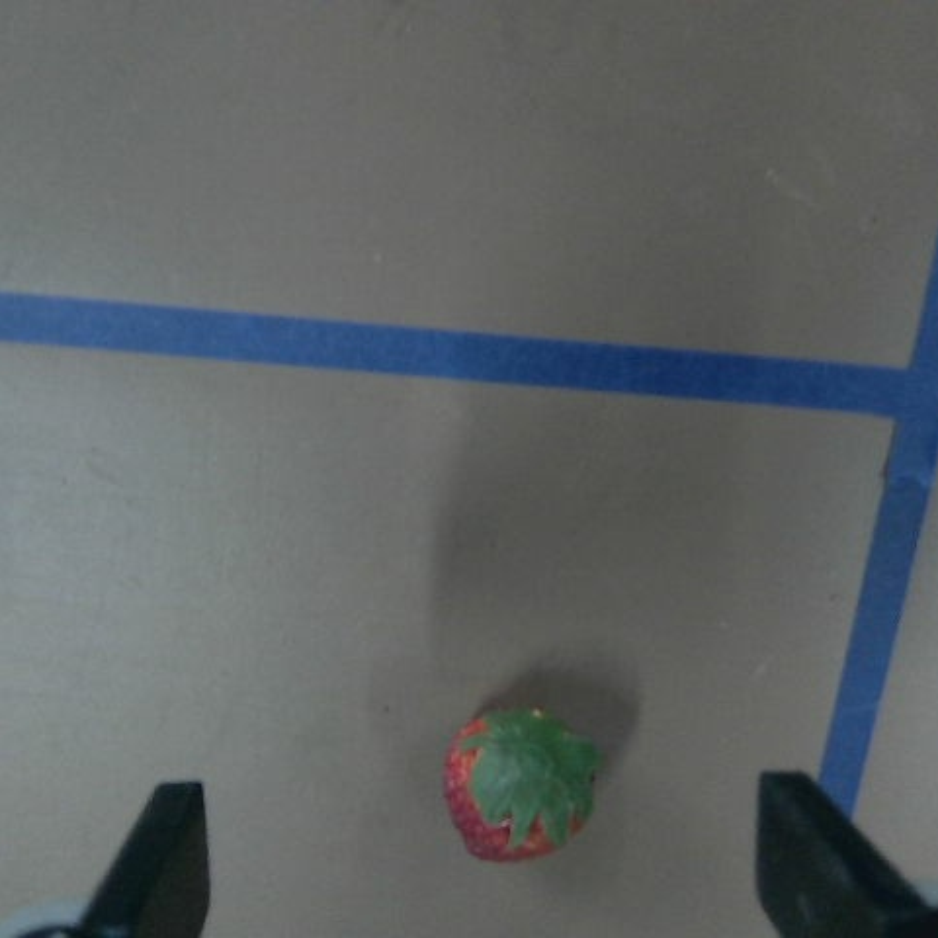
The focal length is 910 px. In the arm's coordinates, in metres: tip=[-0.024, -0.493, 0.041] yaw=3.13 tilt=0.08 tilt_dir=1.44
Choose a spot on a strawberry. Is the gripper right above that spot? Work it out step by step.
Strawberry: at (518, 772)
Going straight down, the gripper lands at: (464, 687)
Gap right in the image ≈ 0.010 m
Gap up in the image ≈ -0.008 m
Image right, in the arm's axes = (cos(yaw), sin(yaw)) = (cos(3.13), sin(3.13)) = (-1.000, 0.012)
Image up, in the arm's axes = (-sin(yaw), cos(yaw)) = (-0.012, -1.000)
Move = gap right * image right + gap up * image up = 0.010 * (-1.000, 0.012) + (-0.008) * (-0.012, -1.000) = (-0.010, 0.008) m
Goal = tip + move = (-0.024, -0.493) + (-0.010, 0.008) = (-0.034, -0.485) m
Distance to move = sqrt((-0.010)^2 + 0.008^2) = 0.013 m
Lined up (within 0.02 m)? 0.013 < 0.02, so yes
